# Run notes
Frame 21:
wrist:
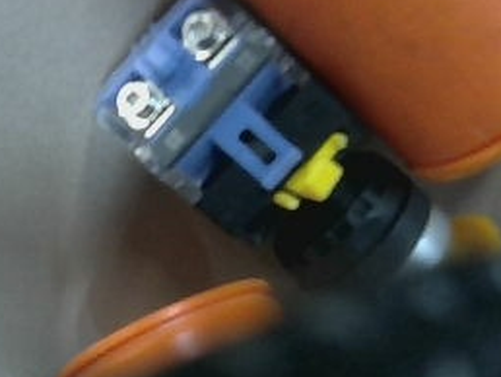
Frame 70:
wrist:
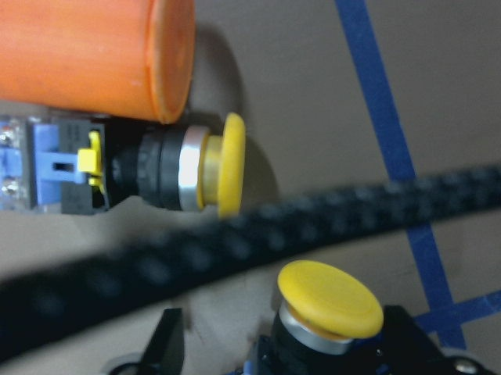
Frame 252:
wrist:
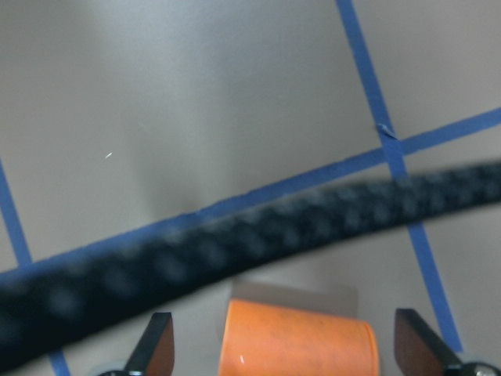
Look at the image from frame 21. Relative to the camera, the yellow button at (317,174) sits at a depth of 150 mm.
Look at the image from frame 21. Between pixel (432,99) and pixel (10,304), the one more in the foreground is pixel (432,99).
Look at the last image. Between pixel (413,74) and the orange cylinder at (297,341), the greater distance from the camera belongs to pixel (413,74).
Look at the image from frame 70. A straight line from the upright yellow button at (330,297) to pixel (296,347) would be 21 mm long.
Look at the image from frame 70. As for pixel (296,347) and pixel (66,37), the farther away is pixel (296,347).
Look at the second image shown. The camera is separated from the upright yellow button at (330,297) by 123 mm.
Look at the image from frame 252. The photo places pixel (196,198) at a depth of 230 mm.
